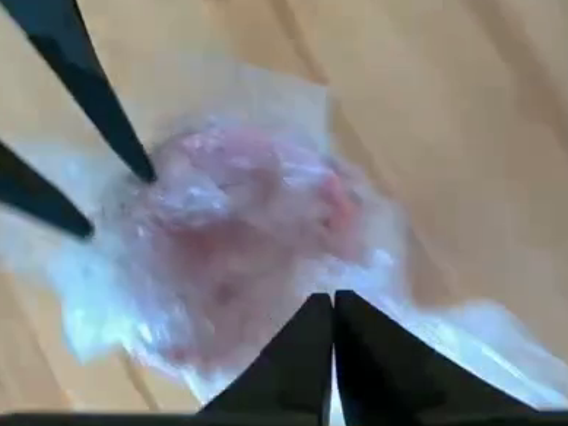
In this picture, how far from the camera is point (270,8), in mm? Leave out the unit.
286
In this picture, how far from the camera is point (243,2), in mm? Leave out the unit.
288
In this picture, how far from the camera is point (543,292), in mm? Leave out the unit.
243
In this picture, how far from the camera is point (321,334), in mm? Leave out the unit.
79
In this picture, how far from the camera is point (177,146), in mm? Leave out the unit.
277
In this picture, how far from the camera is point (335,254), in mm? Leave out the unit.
257
